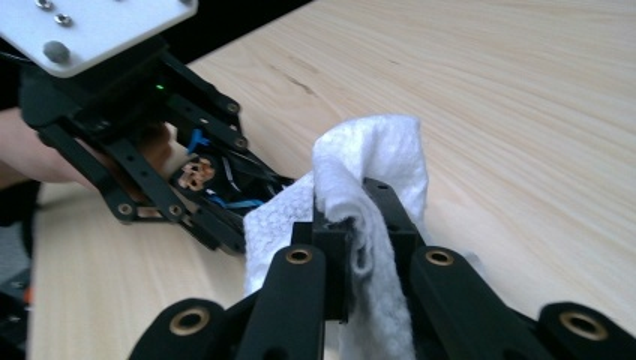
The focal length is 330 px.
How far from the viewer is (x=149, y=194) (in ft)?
0.527

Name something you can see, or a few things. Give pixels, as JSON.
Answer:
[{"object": "white paper tissue", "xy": [368, 173]}]

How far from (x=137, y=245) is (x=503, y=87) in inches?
11.80

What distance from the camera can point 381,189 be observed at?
9.8 cm

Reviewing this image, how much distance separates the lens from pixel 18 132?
0.626ft

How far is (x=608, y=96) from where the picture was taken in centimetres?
22.1

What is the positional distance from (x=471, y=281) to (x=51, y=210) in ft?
1.137

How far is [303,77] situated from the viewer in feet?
1.098

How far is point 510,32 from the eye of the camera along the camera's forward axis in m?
0.301

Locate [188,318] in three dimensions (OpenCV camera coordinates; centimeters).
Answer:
(-2.2, 2.4, 5.6)

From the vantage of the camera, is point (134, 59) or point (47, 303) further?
point (47, 303)

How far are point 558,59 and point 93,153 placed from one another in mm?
332

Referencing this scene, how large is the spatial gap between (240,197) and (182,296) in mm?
73

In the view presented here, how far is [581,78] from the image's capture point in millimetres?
239

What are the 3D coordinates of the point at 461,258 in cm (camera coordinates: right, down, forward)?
(3.0, 1.6, 6.8)

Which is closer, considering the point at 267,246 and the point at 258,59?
the point at 267,246

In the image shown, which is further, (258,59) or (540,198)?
(258,59)

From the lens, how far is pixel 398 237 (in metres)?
0.077
